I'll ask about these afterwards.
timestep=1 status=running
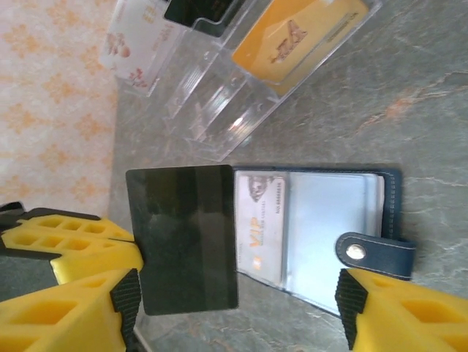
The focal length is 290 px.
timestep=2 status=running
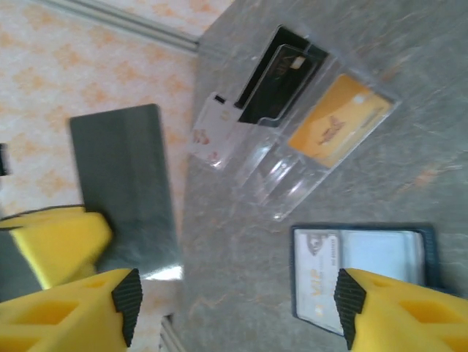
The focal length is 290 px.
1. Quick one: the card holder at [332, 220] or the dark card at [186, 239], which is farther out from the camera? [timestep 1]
the card holder
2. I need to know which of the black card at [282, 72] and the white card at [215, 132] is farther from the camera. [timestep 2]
the white card
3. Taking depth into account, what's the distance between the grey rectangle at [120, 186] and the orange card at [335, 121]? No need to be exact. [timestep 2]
203 mm
